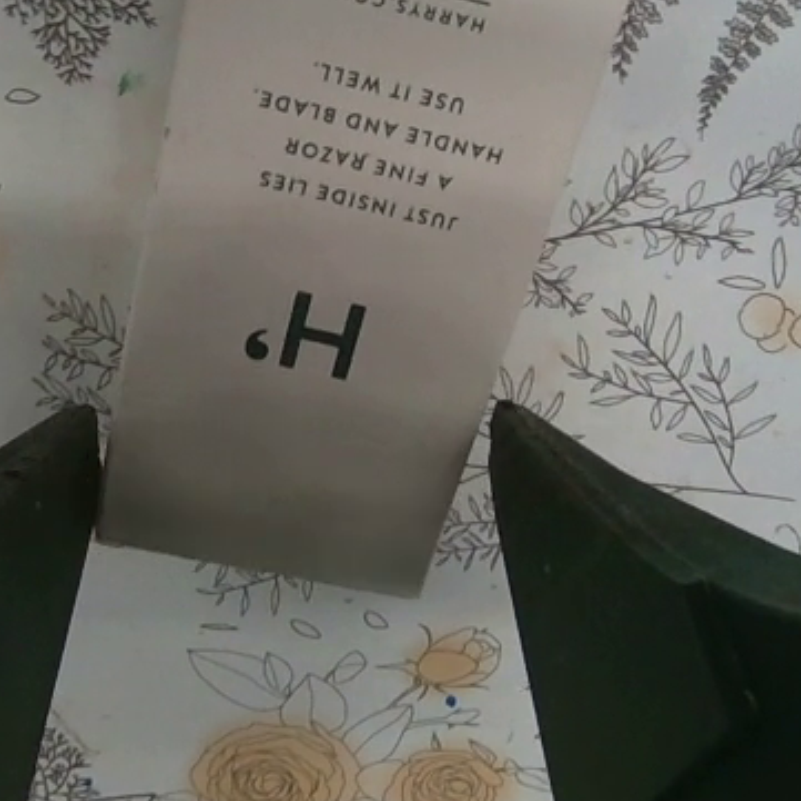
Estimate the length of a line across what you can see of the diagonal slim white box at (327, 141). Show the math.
Actual size ≈ 5.5 cm
Edge pixels: (169, 109), (560, 190)
Size in pixels = √((560 - 169)² + (190 - 109)²) = 399 px
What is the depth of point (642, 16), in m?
0.146
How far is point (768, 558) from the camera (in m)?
0.084
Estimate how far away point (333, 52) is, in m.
0.114
